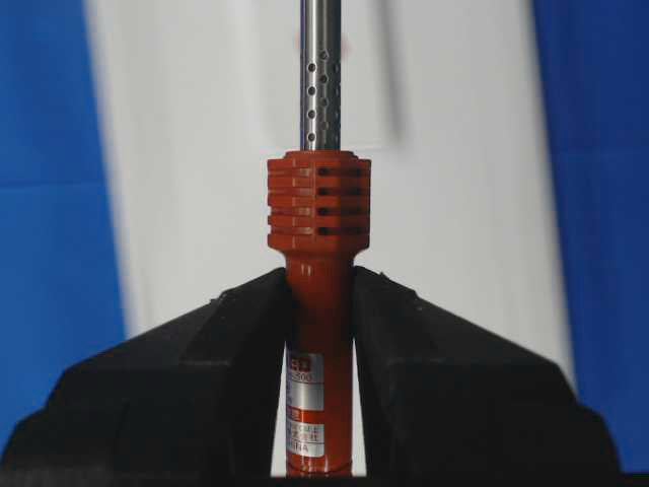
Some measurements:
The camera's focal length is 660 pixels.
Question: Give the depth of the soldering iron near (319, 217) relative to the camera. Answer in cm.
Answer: 14.7 cm.

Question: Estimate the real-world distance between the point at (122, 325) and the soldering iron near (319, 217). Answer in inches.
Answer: Roughly 8.5 in.

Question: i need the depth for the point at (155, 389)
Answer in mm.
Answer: It's about 78 mm away.

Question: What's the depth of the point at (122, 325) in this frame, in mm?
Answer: That's 333 mm.

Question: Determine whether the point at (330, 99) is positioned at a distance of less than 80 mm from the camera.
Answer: No.

